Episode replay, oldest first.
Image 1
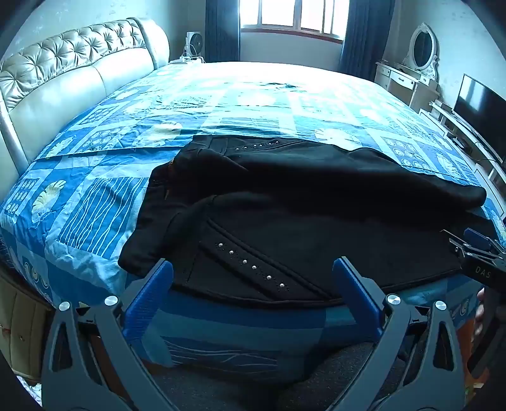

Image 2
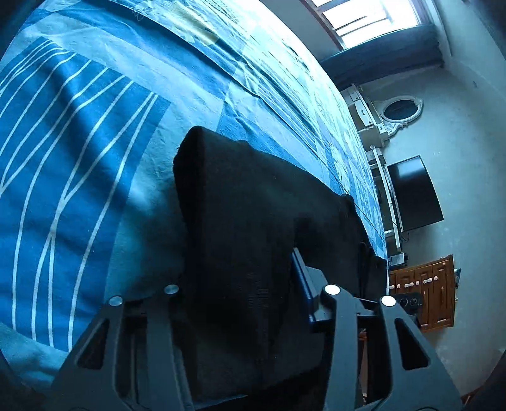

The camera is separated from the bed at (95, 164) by 0.070 m.
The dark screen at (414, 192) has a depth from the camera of 1.564 m.
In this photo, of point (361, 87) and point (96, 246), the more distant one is point (361, 87).
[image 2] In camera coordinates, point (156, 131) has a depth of 0.101 m.
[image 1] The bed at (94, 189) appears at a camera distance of 0.275 m.
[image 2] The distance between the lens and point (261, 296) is 0.084 m.
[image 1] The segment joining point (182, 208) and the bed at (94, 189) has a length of 0.215 m.
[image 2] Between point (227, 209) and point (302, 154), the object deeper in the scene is point (302, 154).
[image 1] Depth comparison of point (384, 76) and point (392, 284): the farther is point (384, 76).
